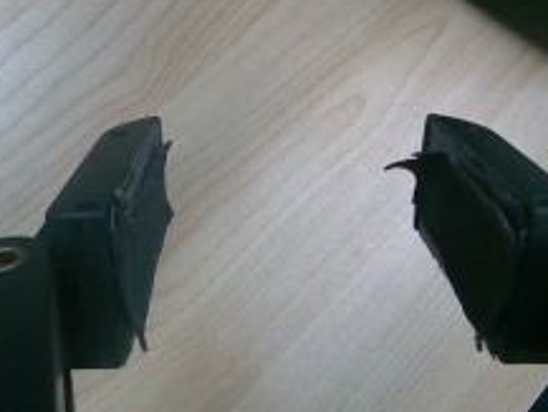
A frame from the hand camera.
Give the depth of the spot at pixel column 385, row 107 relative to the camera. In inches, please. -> 8.2 inches.
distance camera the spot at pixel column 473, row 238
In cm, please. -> 9.1 centimetres.
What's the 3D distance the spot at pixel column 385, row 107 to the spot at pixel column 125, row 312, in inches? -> 6.0 inches.
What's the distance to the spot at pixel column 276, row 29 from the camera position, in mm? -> 201 millimetres.
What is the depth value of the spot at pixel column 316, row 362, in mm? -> 196 millimetres.
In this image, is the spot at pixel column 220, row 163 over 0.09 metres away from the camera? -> Yes.
